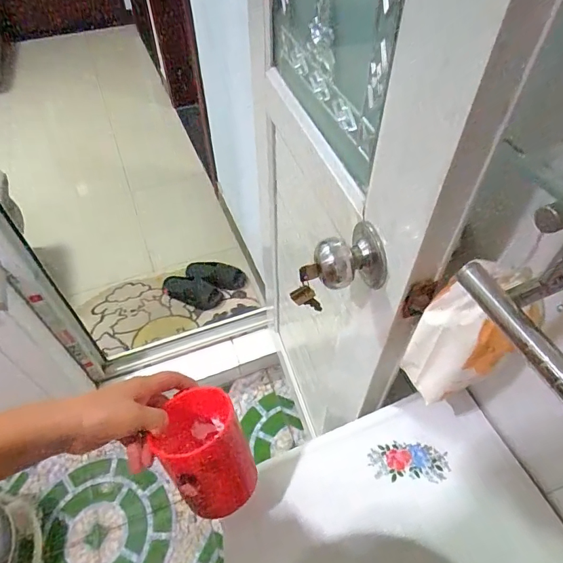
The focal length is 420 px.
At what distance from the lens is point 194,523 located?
42.36 inches

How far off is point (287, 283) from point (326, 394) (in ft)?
1.179

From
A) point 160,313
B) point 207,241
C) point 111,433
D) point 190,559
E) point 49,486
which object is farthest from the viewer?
point 207,241

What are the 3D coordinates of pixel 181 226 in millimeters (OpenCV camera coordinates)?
(-433, -239, 1800)

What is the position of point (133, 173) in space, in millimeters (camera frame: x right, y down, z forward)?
(-622, -451, 1745)

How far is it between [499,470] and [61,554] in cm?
110.4

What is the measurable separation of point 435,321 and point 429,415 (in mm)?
196

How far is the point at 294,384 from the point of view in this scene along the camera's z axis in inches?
50.80

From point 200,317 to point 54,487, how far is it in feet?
2.280

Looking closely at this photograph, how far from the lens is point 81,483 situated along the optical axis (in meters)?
1.166

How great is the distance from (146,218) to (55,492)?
1104 millimetres

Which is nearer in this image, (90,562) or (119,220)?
(90,562)

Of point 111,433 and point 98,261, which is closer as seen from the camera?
point 111,433

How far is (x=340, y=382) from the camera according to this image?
1256mm

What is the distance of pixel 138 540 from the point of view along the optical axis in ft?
3.533

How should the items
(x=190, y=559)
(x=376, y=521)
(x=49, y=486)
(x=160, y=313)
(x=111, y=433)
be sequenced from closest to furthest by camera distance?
(x=111, y=433) < (x=376, y=521) < (x=190, y=559) < (x=49, y=486) < (x=160, y=313)

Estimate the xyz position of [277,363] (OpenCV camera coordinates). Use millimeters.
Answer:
(-12, 261, 1328)

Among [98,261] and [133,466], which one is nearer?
[133,466]

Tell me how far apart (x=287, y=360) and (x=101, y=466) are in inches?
24.17

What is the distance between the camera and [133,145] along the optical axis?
5.507 ft

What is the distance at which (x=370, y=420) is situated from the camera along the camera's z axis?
0.523 meters

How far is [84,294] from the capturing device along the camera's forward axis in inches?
63.43

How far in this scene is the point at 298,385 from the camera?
1286 mm
